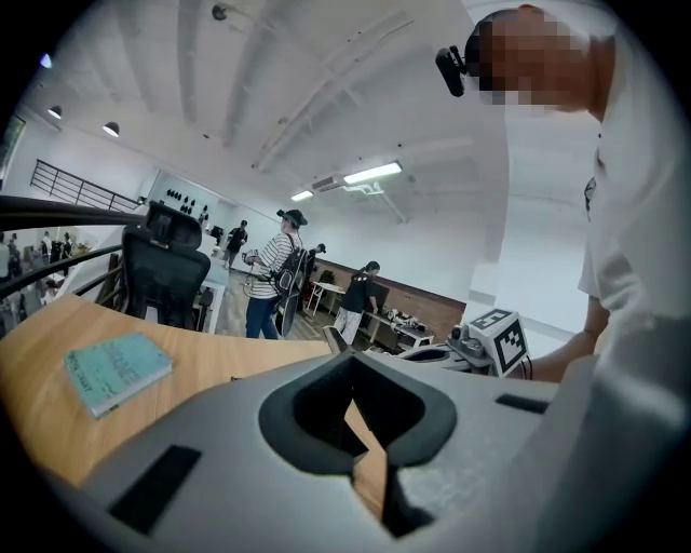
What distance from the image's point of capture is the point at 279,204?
16.915 ft

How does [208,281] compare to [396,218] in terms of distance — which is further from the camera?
[396,218]

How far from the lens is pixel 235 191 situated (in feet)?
14.170

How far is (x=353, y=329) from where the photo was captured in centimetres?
251.4

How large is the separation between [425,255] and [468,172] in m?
1.673

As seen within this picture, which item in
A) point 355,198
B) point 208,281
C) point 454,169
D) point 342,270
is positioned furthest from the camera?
point 342,270

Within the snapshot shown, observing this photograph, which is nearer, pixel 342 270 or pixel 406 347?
pixel 406 347

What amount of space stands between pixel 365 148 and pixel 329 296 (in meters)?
3.637

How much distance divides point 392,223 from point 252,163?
4745 mm

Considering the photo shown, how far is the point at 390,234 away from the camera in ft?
12.177

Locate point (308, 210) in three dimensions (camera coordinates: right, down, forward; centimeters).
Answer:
(-144.6, -238.5, 578.3)

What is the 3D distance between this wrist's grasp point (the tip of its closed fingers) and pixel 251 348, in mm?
636

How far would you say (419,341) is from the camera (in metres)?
2.058

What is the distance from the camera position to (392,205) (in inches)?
119.35

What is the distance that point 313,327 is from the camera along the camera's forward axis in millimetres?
2968

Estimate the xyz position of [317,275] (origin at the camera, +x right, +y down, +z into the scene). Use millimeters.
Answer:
(-912, 68, 5070)

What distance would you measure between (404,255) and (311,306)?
2645 mm

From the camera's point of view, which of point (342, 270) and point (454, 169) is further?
point (342, 270)

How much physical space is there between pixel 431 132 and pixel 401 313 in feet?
9.215

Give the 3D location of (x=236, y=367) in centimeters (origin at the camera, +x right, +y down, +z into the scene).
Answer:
(-35.2, 30.1, 42.2)

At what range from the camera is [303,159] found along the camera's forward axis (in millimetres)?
3372

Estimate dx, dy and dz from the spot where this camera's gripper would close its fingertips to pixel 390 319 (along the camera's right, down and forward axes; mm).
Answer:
(669, 658, 2346)

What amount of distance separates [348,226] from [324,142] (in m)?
2.417

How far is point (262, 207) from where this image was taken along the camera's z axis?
4895 millimetres

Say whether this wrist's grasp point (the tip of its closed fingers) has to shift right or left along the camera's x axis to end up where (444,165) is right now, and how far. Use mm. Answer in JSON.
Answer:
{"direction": "right", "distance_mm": 1532}

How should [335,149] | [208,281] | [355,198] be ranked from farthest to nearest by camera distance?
[355,198]
[335,149]
[208,281]

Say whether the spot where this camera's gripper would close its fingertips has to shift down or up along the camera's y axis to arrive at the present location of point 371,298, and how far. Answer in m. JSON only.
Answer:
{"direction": "down", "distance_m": 0.325}
